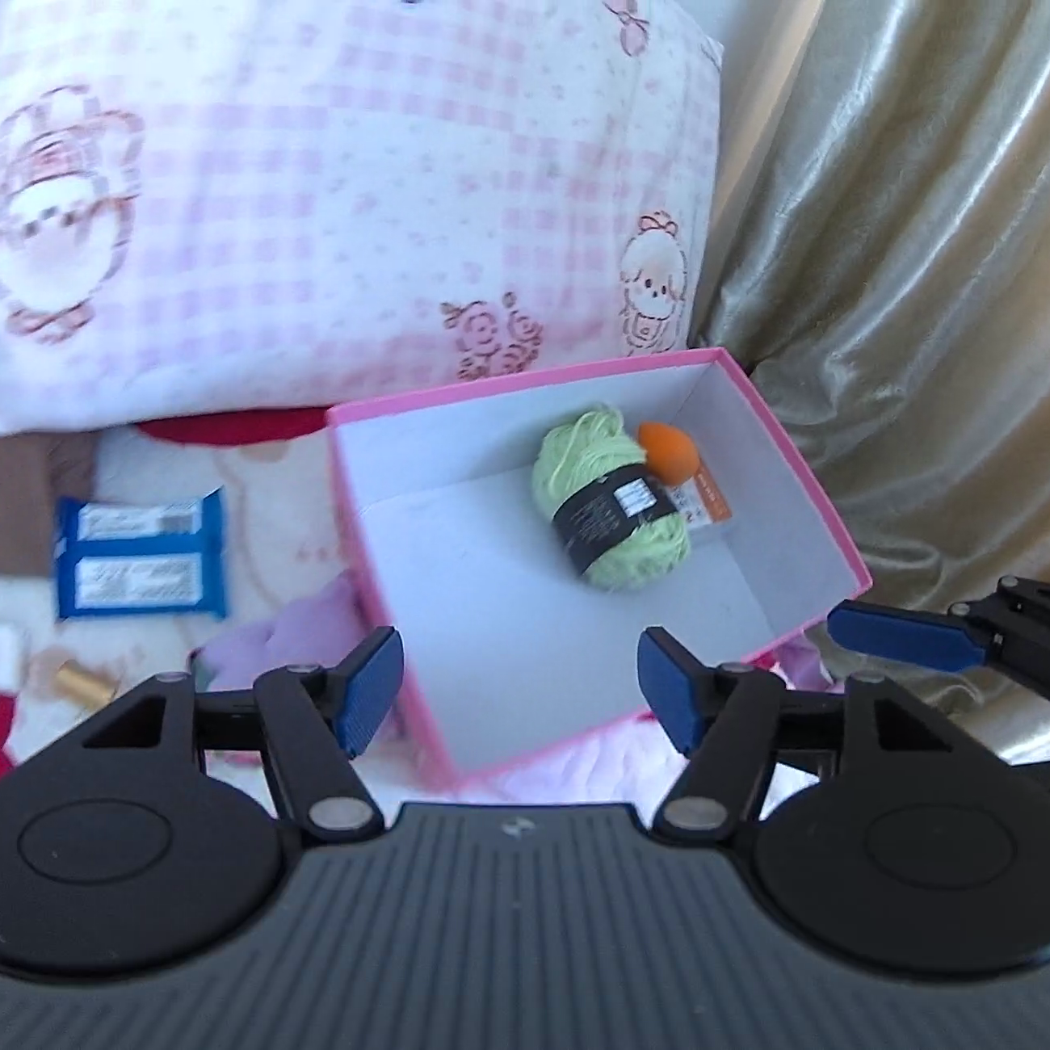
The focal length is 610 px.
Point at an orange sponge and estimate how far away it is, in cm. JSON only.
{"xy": [666, 449], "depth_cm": 40.8}
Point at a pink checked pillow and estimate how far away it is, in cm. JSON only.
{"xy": [315, 203], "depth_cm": 33.8}
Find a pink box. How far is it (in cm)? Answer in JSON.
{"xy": [775, 429], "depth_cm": 38.5}
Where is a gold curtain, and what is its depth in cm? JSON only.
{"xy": [953, 283], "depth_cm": 47.6}
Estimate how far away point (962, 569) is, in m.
0.56
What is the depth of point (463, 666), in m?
0.36
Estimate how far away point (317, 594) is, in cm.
34.1
